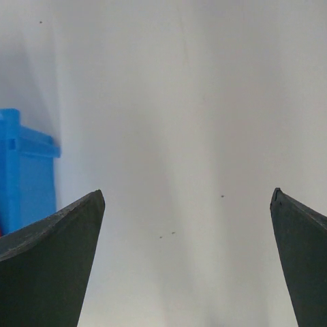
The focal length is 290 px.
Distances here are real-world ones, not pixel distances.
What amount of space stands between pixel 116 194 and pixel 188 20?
26.5 centimetres

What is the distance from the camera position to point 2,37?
434mm

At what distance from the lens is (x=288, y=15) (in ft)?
1.33

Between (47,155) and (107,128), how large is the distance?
0.09m

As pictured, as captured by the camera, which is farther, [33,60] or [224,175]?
[33,60]

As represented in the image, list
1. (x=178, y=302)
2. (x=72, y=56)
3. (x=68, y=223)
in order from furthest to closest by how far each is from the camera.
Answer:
(x=72, y=56), (x=178, y=302), (x=68, y=223)

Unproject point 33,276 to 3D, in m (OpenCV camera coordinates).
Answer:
(-0.037, 0.032, 0.086)

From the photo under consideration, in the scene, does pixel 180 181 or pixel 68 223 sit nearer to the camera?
pixel 68 223

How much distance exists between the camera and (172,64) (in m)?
0.41

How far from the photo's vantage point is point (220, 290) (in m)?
0.39

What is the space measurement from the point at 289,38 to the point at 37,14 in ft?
1.19

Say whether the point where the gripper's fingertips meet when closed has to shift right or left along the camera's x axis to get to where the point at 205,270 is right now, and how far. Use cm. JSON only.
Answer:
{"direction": "right", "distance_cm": 4.6}

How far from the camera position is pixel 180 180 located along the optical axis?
1.330 feet

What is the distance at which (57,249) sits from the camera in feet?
0.33

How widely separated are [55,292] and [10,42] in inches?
17.12

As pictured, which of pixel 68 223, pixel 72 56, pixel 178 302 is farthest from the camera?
pixel 72 56

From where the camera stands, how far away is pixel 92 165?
1.362ft

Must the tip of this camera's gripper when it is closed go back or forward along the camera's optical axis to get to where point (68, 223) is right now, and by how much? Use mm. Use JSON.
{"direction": "back", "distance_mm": 40}

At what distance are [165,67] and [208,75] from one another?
0.204ft

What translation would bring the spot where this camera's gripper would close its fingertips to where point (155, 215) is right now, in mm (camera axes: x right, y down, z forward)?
(-22, 54, 257)

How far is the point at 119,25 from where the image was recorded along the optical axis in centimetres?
42.2

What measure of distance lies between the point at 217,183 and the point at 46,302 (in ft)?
1.07

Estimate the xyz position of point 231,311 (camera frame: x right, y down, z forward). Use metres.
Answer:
(0.093, 0.201, 0.391)

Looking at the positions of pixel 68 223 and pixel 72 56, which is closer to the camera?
pixel 68 223

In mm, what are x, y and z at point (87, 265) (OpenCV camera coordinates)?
(-32, 44, 130)

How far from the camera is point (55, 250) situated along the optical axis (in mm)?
100

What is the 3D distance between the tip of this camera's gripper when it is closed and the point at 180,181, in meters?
0.26
